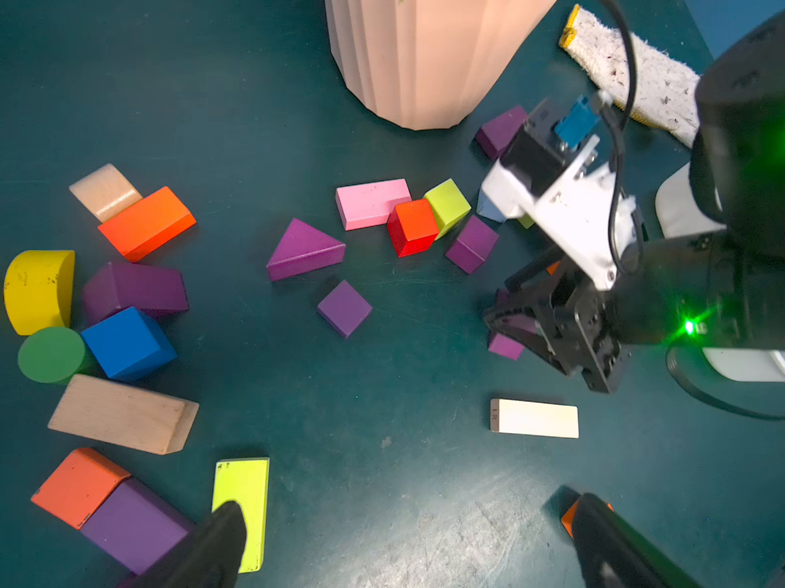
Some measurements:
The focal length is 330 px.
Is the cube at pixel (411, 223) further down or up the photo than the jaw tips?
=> In the photo, the cube at pixel (411, 223) appears further up.
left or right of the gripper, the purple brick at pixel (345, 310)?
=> Easy: left.
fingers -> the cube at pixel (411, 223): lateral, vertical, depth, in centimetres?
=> Looks like 0 cm to the right, 3 cm up and 20 cm forward.
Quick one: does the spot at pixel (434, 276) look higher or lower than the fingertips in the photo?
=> The spot at pixel (434, 276) is higher in the photo.
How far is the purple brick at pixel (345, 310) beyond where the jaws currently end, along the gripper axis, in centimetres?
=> 16 cm from the fingertips.
